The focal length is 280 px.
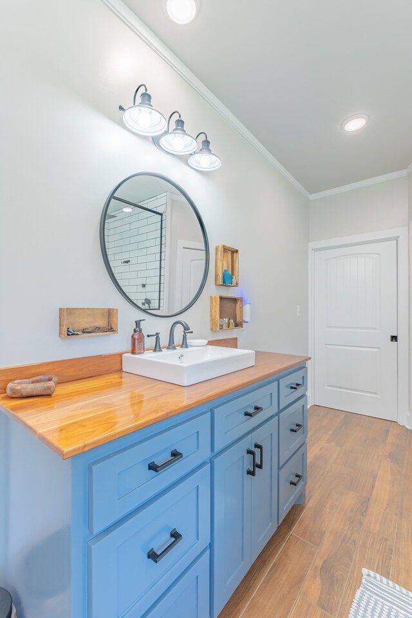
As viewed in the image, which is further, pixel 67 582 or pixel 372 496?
pixel 372 496

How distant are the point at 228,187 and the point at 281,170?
3.43 ft

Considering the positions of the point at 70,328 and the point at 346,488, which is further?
the point at 346,488

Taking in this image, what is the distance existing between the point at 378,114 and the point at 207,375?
2352 mm

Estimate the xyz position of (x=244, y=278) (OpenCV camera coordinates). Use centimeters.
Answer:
(31, -24, 225)

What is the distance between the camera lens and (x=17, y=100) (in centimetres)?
104

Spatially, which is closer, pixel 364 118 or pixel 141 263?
pixel 141 263

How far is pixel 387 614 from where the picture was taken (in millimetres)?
1109

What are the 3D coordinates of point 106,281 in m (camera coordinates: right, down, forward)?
(-0.46, -0.13, 1.31)

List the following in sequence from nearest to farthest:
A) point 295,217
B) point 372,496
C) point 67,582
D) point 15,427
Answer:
point 67,582 < point 15,427 < point 372,496 < point 295,217

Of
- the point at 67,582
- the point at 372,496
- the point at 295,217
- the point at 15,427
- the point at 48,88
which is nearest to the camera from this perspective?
the point at 67,582

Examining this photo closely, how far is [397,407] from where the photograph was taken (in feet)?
9.92

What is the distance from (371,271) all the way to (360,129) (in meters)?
1.49

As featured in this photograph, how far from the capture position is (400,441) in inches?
102

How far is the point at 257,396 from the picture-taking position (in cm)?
125

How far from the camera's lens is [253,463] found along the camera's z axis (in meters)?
1.18

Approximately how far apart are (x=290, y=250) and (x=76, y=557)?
2.95 m

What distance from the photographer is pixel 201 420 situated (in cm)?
94

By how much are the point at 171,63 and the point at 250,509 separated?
2.31m

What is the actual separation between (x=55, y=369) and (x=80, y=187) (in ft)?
2.50

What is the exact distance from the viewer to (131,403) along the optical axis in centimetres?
87

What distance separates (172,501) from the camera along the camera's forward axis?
2.71 ft

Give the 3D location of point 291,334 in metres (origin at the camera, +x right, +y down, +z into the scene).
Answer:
(0.91, 0.27, 3.02)
